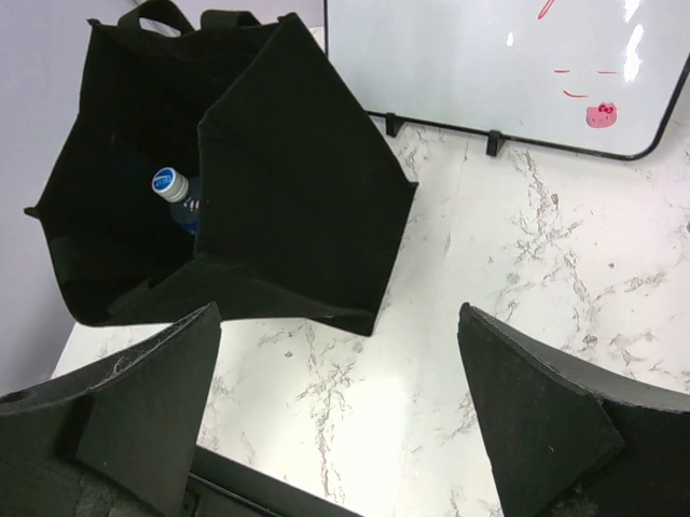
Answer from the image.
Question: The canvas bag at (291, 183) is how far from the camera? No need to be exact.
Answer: I'd say 376 millimetres.

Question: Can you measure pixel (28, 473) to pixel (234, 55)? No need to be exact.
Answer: It's about 338 millimetres.

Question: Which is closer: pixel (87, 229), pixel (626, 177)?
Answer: It's pixel (87, 229).

